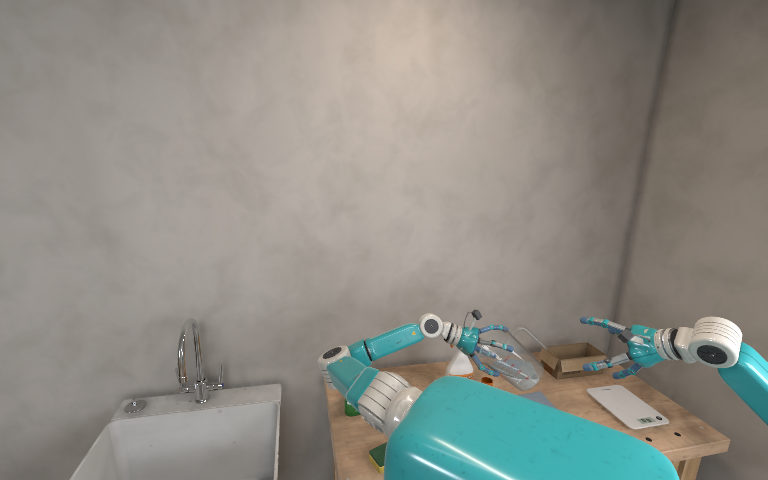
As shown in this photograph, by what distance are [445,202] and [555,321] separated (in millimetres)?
814

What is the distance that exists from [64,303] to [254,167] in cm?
77.9

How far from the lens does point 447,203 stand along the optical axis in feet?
4.888

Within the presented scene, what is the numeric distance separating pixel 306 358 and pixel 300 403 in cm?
20.6

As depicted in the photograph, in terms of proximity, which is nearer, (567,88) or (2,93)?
(2,93)

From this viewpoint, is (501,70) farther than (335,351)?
Yes

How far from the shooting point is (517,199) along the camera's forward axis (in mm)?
1557

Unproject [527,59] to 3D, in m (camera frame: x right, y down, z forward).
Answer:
(0.545, -0.685, 1.425)

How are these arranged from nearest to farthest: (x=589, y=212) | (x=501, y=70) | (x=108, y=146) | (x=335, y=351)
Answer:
1. (x=335, y=351)
2. (x=108, y=146)
3. (x=501, y=70)
4. (x=589, y=212)

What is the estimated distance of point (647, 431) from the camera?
1.278 m

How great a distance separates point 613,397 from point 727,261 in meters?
0.637

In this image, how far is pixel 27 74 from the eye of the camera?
1094mm

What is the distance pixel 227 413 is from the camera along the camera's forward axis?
4.453 feet

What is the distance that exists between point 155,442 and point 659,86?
2396 mm

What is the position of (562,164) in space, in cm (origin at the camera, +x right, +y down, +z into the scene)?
(74.5, -31.5, 156.6)

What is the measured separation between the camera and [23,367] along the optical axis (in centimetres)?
127.8

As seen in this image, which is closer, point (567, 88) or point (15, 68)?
point (15, 68)

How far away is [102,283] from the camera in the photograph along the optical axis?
1272mm

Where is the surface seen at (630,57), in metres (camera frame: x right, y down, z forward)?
(0.999, -0.739, 1.521)

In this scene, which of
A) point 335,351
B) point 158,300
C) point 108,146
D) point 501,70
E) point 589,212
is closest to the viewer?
point 335,351

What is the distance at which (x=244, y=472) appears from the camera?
4.637 feet

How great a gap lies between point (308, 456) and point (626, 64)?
2107 millimetres

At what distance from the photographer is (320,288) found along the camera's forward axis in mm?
1453
